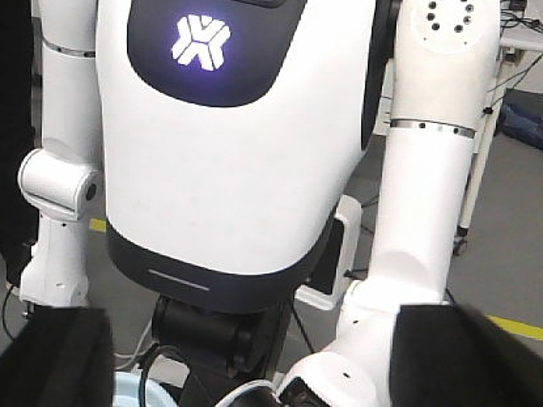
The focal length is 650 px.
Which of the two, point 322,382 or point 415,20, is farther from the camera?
point 415,20

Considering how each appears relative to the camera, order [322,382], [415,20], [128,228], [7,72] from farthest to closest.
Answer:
[7,72] → [128,228] → [415,20] → [322,382]

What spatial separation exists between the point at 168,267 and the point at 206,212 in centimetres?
9.3

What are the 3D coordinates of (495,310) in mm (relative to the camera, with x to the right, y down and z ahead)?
(705, 338, 2089)

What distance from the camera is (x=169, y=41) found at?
2.018 ft

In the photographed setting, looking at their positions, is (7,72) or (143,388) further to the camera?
(7,72)

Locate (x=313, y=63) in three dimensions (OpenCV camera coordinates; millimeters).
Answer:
(39, -132, 603)

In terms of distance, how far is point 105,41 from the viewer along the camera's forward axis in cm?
66.5

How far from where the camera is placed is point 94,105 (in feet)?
2.713

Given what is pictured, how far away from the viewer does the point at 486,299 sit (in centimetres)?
213.8

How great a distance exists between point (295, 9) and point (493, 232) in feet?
6.779

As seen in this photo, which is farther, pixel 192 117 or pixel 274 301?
pixel 274 301

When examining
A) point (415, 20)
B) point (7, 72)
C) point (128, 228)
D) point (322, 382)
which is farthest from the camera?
point (7, 72)

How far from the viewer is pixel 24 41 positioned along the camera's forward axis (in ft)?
4.998

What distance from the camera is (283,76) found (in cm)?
59.9

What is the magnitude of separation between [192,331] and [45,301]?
0.230m

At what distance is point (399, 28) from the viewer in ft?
2.061

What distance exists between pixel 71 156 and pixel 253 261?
32.2 cm

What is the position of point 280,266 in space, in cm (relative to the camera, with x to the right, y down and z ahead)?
(1.0, 6.9, 71.1)

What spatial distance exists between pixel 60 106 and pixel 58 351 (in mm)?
766

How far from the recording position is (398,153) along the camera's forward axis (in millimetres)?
643

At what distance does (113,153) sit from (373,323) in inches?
13.05

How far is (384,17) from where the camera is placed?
62.2 centimetres
